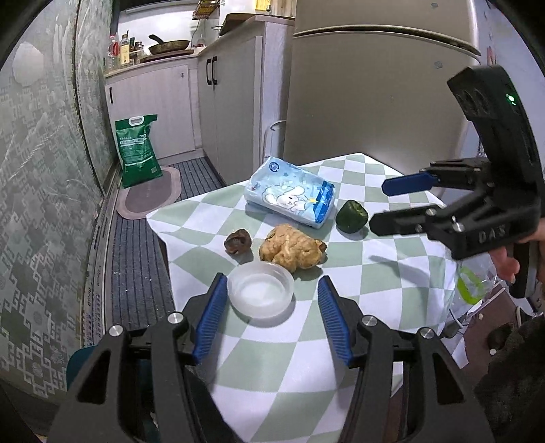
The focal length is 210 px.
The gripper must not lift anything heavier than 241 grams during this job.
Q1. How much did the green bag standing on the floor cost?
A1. The photo can't tell me what the green bag cost.

Q2. Quick one: depth of the oval mat located at (150, 198) (centimeters)? Just the number.
A2. 97.6

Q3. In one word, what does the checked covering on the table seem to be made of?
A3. Fabric

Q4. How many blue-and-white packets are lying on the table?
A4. There is one blue-and-white packet on the table.

Q5. How wide is the small brown scrap located at (237, 241) where the fingers would close on it (centimeters)? Just the number.
A5. 2.1

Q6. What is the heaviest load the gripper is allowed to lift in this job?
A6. 241 grams

